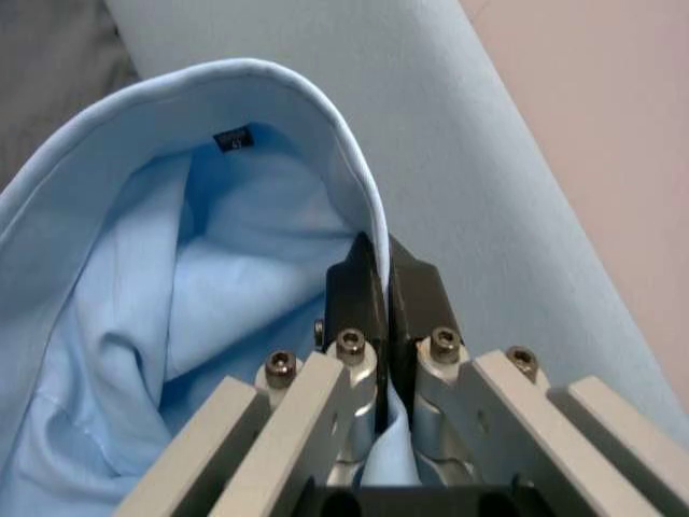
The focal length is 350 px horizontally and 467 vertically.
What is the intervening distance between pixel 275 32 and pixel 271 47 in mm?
14

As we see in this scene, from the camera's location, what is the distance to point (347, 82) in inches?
15.70

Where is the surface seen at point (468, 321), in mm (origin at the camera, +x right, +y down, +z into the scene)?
(136, 48, 371)

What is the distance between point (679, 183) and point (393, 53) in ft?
1.045

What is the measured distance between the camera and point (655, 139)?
366 millimetres

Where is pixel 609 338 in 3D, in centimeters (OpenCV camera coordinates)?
(26.3, 5.7, 33.8)

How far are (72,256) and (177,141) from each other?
0.061 m

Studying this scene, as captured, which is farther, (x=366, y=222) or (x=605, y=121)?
(x=605, y=121)

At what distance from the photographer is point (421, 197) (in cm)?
37.8

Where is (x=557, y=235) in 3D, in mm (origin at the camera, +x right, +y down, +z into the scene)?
(214, -19, 344)

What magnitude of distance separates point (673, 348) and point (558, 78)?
0.260 metres

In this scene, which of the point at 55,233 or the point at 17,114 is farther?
the point at 17,114

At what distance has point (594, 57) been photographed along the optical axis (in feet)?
1.236

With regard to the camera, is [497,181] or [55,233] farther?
[497,181]

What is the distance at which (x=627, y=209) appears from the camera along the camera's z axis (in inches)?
15.17

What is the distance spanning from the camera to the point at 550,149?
1.351 ft

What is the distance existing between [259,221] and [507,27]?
0.389 meters

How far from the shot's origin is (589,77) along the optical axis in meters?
0.382

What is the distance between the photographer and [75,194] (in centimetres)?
14.3

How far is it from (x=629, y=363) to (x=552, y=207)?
0.136 metres

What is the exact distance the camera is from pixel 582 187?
0.402m
